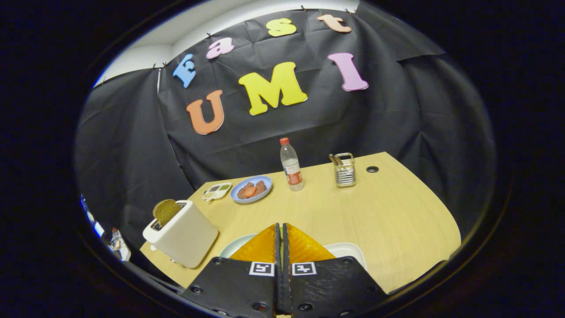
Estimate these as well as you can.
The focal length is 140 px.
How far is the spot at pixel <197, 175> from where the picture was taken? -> About 100.7 cm from the camera.
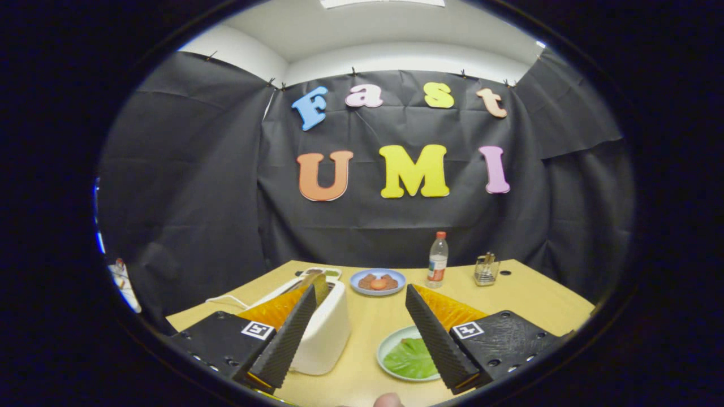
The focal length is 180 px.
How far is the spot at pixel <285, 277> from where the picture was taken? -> About 64.0 cm from the camera.
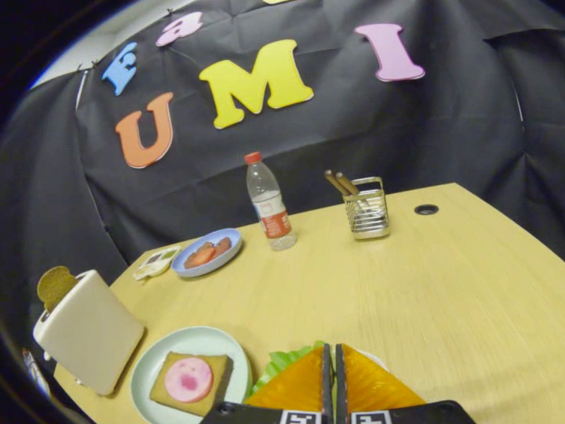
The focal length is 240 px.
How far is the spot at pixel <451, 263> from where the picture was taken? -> About 30.0 cm from the camera.
